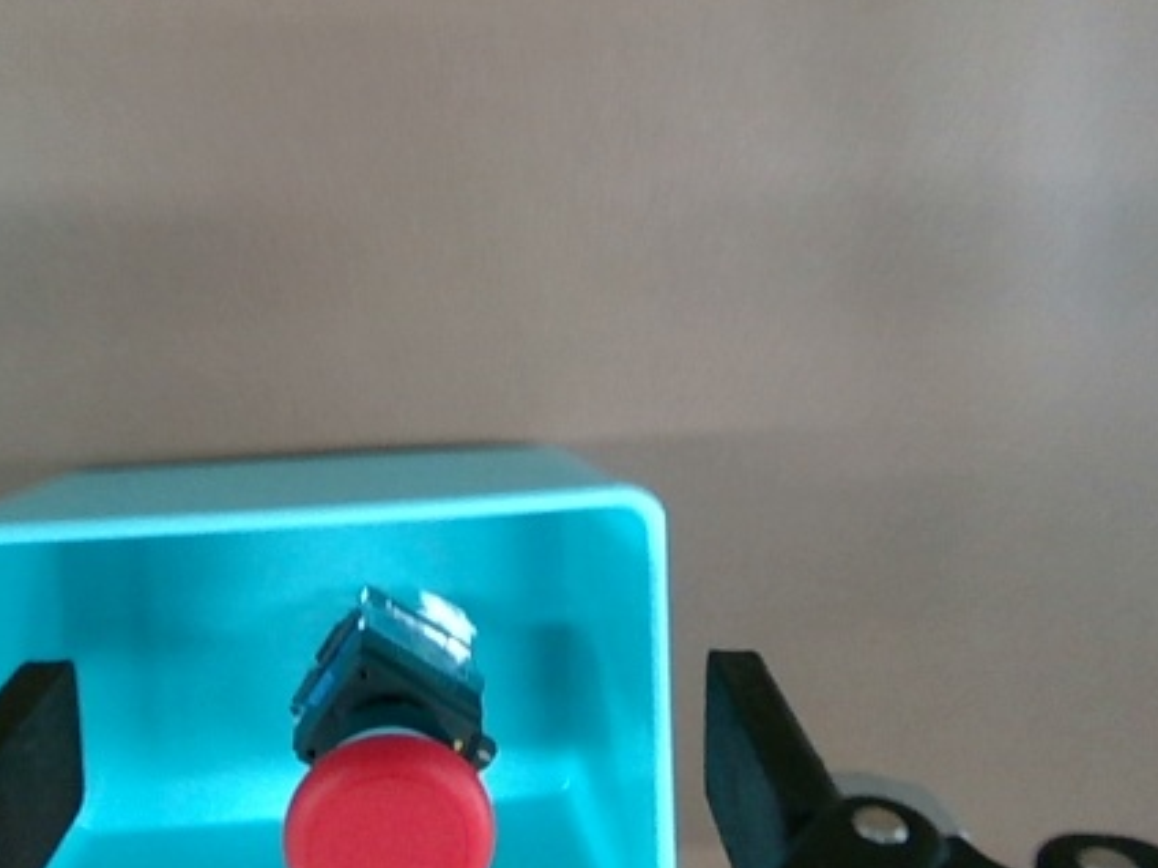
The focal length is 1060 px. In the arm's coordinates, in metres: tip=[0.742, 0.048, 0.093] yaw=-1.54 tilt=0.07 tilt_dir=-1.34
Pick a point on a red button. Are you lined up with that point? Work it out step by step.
Red button: pixel (392, 814)
Where the gripper would land: (398, 499)
Error right in the image ≈ -0.002 m
Error up in the image ≈ -0.034 m
Image right, in the arm's axes = (cos(yaw), sin(yaw)) = (cos(-1.54), sin(-1.54)) = (0.031, -1.000)
Image up, in the arm's axes = (-sin(yaw), cos(yaw)) = (1.000, 0.031)
Move = error right × image right + error up × image up = -0.002 × (0.031, -1.000) + (-0.034) × (1.000, 0.031) = (-0.034, 0.001) m
Target = tip + move = (0.742, 0.048) + (-0.034, 0.001) = (0.708, 0.049) m
Length of the move = √((-0.034)² + 0.001²) = 0.034 m
Lined up (within 0.02 m)? 0.034 ≥ 0.02, so no
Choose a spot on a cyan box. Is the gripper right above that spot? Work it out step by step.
Cyan box: pixel (193, 584)
Where the gripper would land: (398, 499)
Error right in the image ≈ -0.051 m
Error up in the image ≈ -0.018 m
Image right, in the arm's axes = (cos(yaw), sin(yaw)) = (cos(-1.54), sin(-1.54)) = (0.031, -1.000)
Image up, in the arm's axes = (-sin(yaw), cos(yaw)) = (1.000, 0.031)
Move = error right × image right + error up × image up = -0.051 × (0.031, -1.000) + (-0.018) × (1.000, 0.031) = (-0.020, 0.050) m
Target = tip + move = (0.742, 0.048) + (-0.020, 0.050) = (0.722, 0.098) m
Length of the move = √((-0.020)² + 0.050²) = 0.054 m
Lined up (within 0.02 m)? 0.054 ≥ 0.02, so no
